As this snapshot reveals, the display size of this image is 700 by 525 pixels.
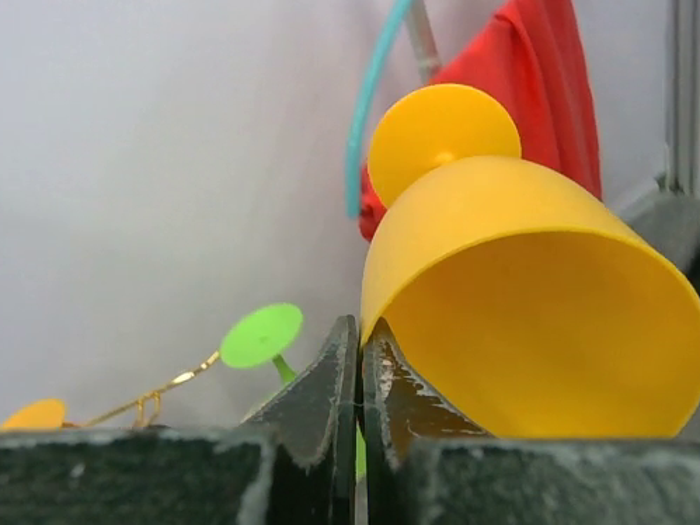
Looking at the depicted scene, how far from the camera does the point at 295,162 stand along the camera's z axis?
0.58 metres

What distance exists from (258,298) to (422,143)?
41.2cm

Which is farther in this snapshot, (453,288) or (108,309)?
(108,309)

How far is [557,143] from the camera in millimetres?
528

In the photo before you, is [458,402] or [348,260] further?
[348,260]

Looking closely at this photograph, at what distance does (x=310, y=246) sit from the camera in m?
0.63

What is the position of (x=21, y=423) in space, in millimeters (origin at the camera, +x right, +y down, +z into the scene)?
(-270, 132, 458)

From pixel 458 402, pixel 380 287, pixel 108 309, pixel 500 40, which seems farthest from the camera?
pixel 108 309

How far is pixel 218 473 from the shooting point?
33 millimetres

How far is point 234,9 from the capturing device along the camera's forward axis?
1.614 ft

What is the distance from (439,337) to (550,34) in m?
0.41

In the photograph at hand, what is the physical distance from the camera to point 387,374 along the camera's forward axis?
0.335 feet

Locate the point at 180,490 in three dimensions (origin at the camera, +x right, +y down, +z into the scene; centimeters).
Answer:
(-1.0, 1.3, 3.2)

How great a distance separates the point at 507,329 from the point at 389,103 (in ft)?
1.45

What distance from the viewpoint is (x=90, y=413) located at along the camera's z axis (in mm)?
636

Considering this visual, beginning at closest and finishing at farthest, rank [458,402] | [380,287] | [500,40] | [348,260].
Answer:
1. [380,287]
2. [458,402]
3. [500,40]
4. [348,260]

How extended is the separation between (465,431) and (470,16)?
1.922 ft

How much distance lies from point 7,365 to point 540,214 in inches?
24.38

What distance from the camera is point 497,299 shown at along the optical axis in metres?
0.19

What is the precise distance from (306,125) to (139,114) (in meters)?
0.16

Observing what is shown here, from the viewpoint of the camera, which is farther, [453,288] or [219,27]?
[219,27]

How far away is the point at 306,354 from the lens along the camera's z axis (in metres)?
0.70

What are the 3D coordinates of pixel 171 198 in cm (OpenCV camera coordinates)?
(-17.7, -6.4, 55.0)
